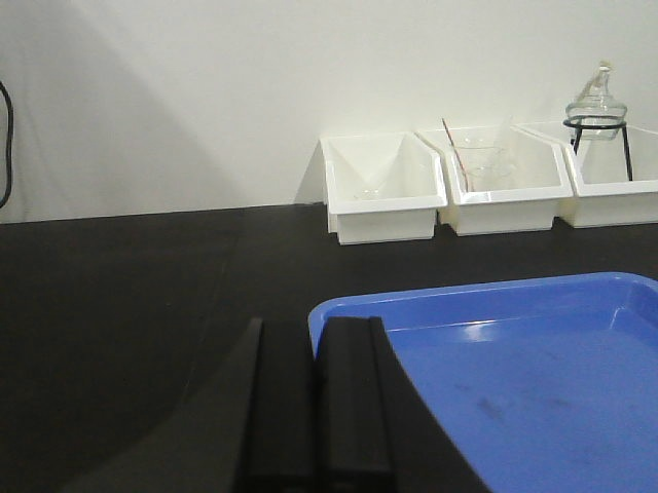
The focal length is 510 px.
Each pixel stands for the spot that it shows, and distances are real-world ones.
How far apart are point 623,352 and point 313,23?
60.1cm

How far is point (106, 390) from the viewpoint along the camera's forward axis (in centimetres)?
42.5

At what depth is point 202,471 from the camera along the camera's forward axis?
0.213ft

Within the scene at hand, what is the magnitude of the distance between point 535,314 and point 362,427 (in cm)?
45.9

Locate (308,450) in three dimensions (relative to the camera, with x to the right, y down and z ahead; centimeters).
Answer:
(-0.1, 3.4, 7.6)

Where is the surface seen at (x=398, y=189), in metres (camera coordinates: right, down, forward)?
(0.130, -0.057, 0.821)

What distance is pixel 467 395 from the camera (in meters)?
0.393

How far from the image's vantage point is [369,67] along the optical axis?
80.8 centimetres

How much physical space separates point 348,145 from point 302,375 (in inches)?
30.21

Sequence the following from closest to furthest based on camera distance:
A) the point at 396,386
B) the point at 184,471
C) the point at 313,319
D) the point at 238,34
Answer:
the point at 184,471, the point at 396,386, the point at 313,319, the point at 238,34

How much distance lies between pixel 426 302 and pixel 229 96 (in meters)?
0.491

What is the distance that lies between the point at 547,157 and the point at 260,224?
416 mm

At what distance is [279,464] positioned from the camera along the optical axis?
0.240ft

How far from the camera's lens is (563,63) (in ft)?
2.735

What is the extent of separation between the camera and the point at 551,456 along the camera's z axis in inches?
13.25

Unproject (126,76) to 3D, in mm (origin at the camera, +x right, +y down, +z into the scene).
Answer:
(-290, -225, 777)

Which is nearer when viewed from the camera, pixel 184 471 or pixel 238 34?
pixel 184 471

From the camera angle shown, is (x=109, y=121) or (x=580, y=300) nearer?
(x=580, y=300)

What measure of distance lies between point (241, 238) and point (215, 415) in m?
0.655

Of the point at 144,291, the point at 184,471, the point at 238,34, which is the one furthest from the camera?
the point at 238,34

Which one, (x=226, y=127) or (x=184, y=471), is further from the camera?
(x=226, y=127)

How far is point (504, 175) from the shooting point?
2.598ft

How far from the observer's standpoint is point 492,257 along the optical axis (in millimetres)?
622
